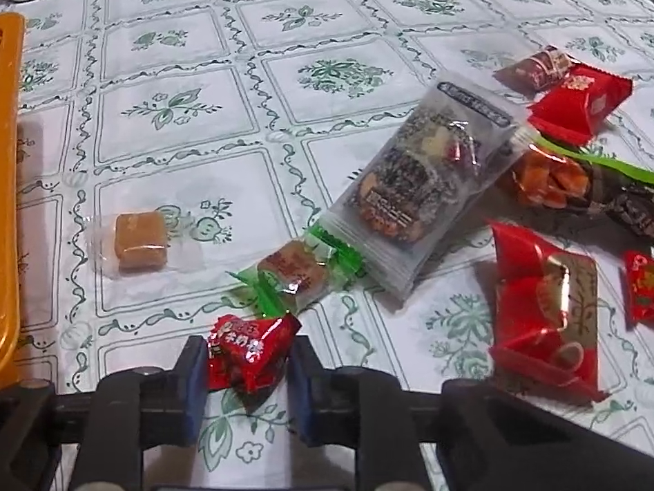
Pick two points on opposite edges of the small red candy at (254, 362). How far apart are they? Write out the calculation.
Physical size ≈ 2.4 cm
Endpoints: (254, 318), (254, 396)
Size in the image = 396 - 318 = 78 px
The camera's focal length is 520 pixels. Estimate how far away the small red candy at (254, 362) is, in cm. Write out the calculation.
Depth = focal length * physical size / size in the image = 520 * 2.4 / 78 = 16.0 cm
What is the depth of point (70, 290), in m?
0.200
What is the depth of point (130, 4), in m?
0.383
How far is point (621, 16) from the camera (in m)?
0.338
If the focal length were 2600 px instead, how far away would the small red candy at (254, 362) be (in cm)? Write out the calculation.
Depth = focal length * physical size / size in the image = 2600 * 2.4 / 78 = 80.0 cm
